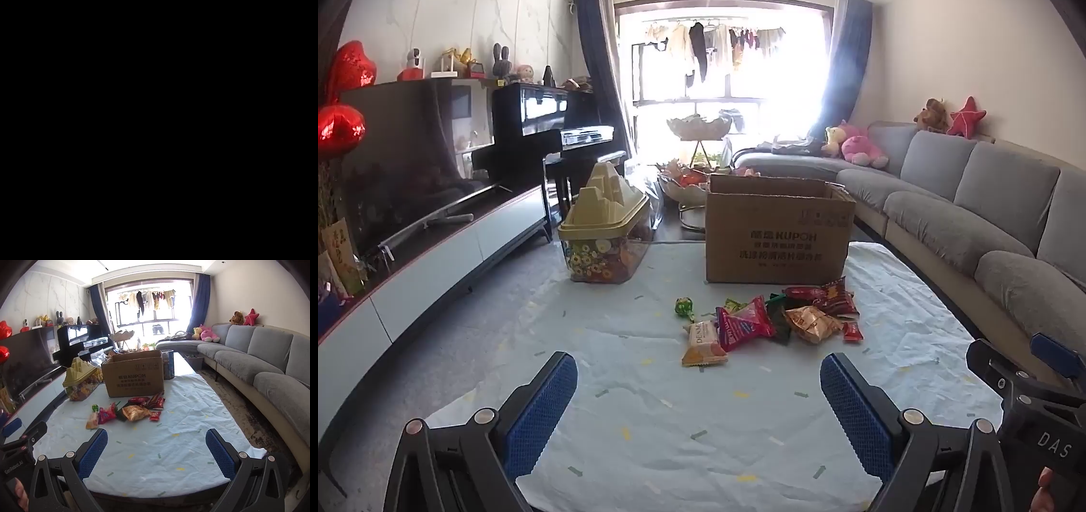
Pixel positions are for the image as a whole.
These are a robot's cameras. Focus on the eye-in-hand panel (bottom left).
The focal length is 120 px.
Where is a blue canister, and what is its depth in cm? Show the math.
Pixel: (168, 364)
Opposite edges: (167, 349), (168, 380)
Span in the image = √((168 - 167)² + (380 - 349)²) = 31 px
Physical span ≈ 14.6 cm
Depth = focal length · physical span / span in the image = 120 · 14.6 / 31 = 56.5 cm
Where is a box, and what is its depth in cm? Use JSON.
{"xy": [135, 379], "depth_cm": 43.0}
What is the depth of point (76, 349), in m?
1.47
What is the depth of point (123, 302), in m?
2.96
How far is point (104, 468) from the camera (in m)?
0.20
